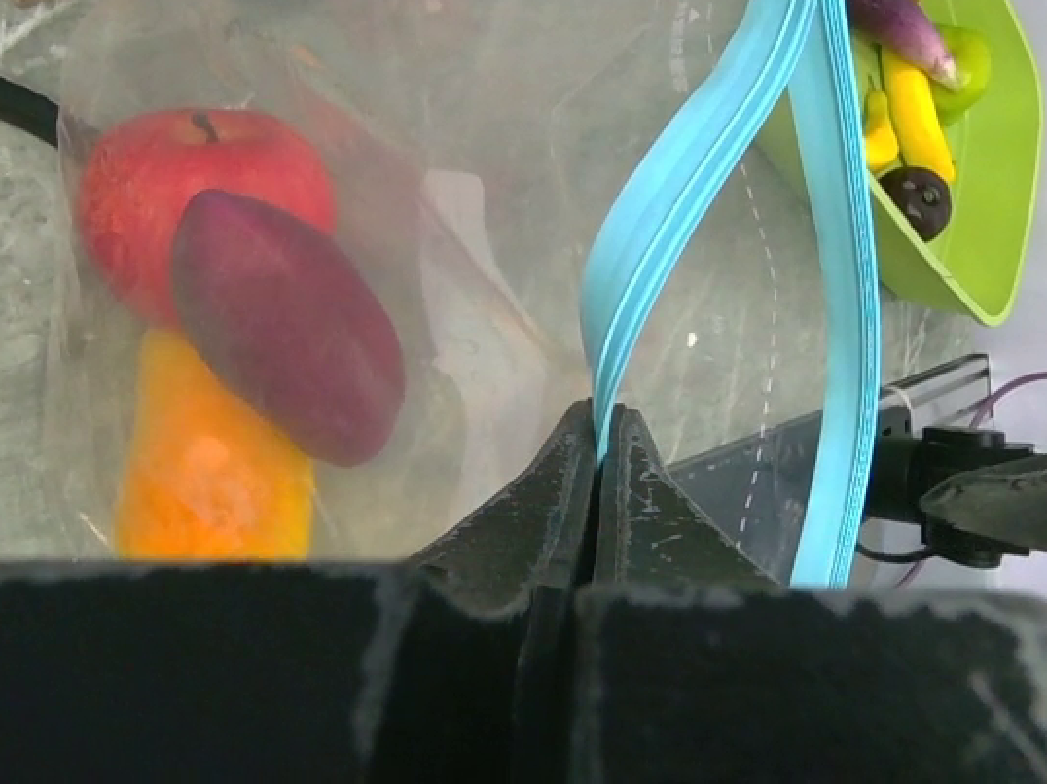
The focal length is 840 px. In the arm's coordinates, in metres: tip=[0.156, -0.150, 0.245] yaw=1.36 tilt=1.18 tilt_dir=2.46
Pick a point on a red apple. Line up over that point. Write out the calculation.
Red apple: at (176, 152)
Spot straight below the gripper: (197, 401)
Offset right in the picture ≈ -0.012 m
Offset up in the picture ≈ 0.082 m
Picture right, in the arm's axes = (cos(yaw), sin(yaw)) = (cos(1.36), sin(1.36)) = (0.209, 0.978)
Picture up, in the arm's axes = (-sin(yaw), cos(yaw)) = (-0.978, 0.209)
Move = offset right · picture right + offset up · picture up = -0.012 · (0.209, 0.978) + 0.082 · (-0.978, 0.209) = (-0.083, 0.005) m
Goal = tip + move = (0.156, -0.150) + (-0.083, 0.005) = (0.073, -0.145) m
Distance to move = √((-0.083)² + 0.005²) = 0.083 m
Lined up to begin with (within 0.02 m)? 0.083 ≥ 0.02, so no
